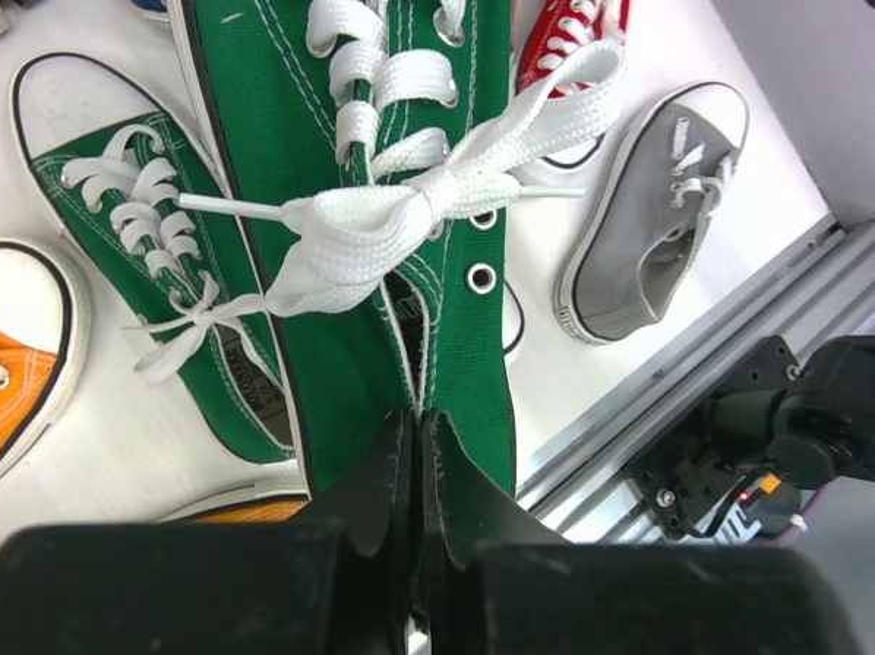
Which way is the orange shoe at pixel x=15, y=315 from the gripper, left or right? left
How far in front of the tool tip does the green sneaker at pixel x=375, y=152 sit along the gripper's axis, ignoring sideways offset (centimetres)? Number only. 2.8
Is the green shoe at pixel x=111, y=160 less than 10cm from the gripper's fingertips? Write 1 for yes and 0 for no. 0
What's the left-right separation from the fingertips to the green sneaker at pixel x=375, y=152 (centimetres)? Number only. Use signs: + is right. -0.9
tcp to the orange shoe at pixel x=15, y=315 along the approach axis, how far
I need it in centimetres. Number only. 10.9
